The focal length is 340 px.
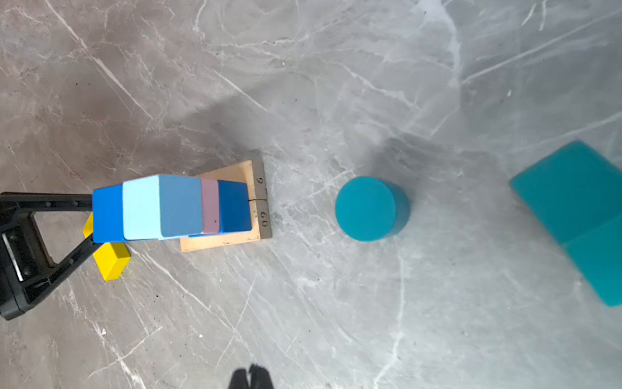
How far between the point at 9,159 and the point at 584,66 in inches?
24.19

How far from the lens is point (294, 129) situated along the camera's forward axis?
226 millimetres

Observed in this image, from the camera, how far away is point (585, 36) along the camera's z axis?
168 millimetres

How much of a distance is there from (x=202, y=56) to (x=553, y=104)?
225 millimetres

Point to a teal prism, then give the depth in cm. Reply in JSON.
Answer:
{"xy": [601, 222], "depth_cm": 14.0}

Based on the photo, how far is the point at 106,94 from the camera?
324mm

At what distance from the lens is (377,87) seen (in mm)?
204

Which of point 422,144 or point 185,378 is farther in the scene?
point 185,378

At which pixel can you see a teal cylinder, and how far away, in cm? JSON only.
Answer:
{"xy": [369, 209], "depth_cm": 17.2}

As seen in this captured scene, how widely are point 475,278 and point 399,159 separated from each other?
2.58 inches

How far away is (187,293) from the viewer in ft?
0.862

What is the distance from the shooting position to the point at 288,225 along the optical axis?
8.87 inches

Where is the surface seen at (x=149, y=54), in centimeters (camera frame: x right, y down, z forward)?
(-15.1, -12.3, 29.6)

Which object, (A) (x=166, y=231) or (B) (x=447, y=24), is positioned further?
(B) (x=447, y=24)

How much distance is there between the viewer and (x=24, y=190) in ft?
1.331

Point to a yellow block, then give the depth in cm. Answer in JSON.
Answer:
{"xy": [112, 259], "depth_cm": 28.6}

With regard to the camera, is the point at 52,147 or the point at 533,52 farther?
the point at 52,147

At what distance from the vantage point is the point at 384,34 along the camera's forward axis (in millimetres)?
203

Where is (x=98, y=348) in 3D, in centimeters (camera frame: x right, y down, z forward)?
(-21.6, 14.7, 31.6)

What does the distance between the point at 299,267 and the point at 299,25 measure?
14.9cm
